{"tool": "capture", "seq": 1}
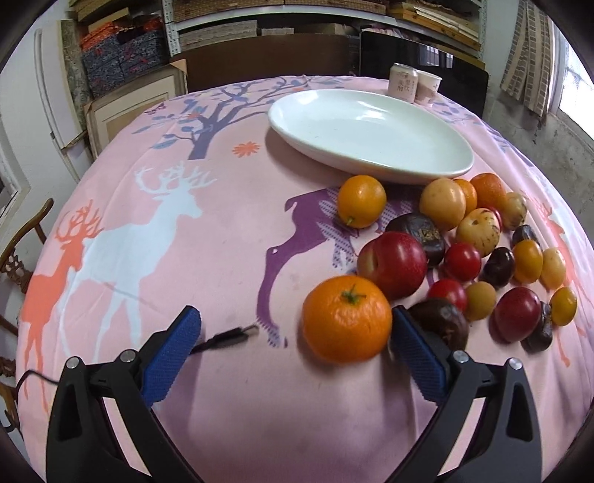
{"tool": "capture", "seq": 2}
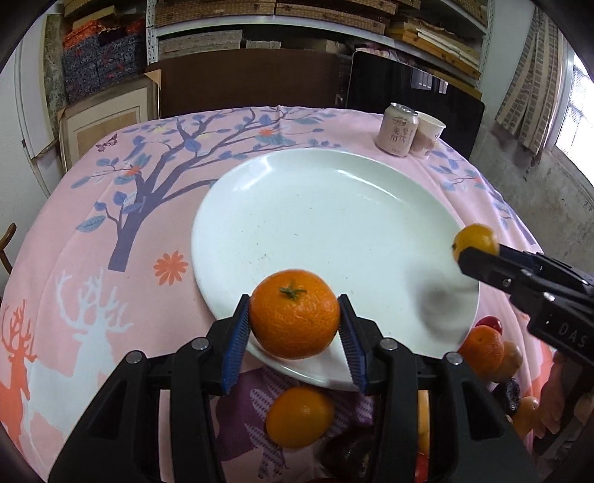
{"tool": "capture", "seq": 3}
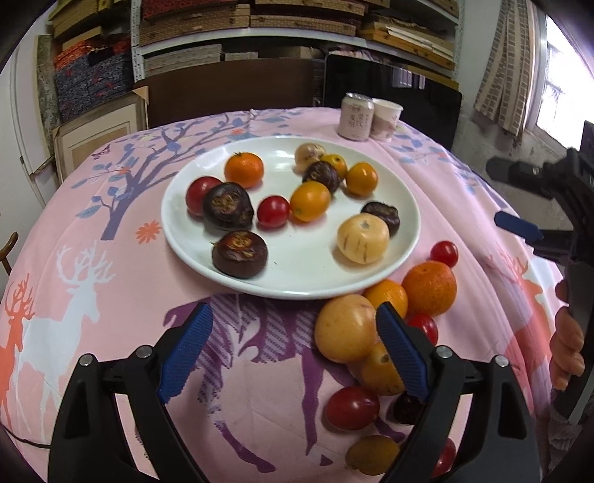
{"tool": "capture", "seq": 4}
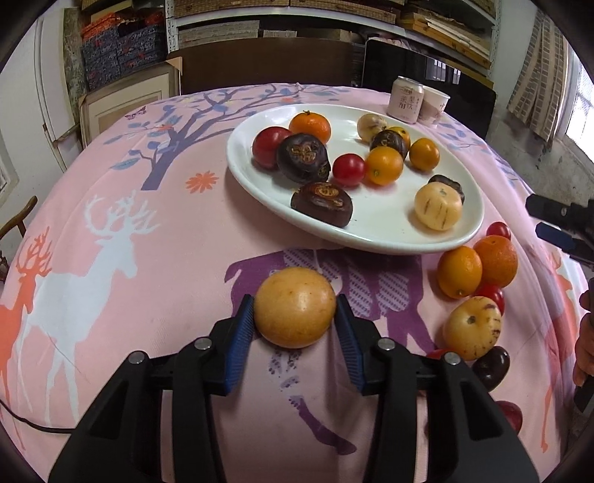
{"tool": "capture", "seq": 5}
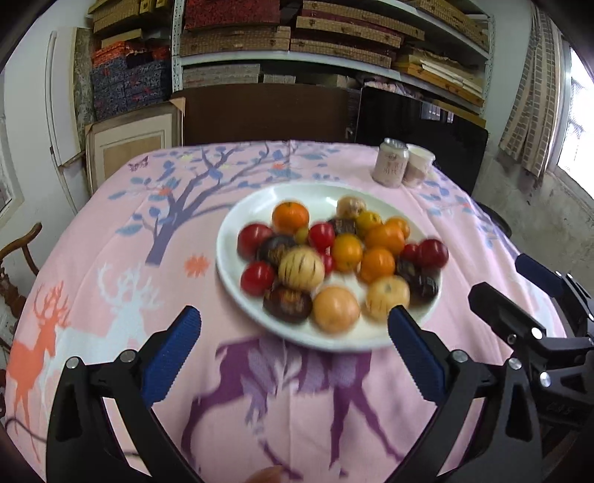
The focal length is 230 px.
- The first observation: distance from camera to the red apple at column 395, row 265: 10.7 centimeters.
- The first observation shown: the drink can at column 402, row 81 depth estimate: 35.4 centimeters.
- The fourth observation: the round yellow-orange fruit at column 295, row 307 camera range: 10.2 centimeters.
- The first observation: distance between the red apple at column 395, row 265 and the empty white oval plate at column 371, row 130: 23.2 centimeters.
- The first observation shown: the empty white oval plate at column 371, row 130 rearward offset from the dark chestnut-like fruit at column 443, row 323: 18.1 centimeters.
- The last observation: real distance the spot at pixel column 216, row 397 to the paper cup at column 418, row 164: 51.2 centimeters.
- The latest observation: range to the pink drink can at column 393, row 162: 40.2 centimeters.
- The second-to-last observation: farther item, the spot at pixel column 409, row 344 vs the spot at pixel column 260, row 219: The spot at pixel column 260, row 219.
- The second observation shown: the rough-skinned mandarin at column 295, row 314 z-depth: 9.2 centimeters.
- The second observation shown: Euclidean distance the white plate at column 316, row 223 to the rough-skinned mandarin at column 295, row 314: 13.5 centimeters.
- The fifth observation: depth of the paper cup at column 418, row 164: 40.8 centimeters.
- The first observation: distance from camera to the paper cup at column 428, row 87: 35.9 centimeters.
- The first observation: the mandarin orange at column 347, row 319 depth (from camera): 9.0 centimeters.
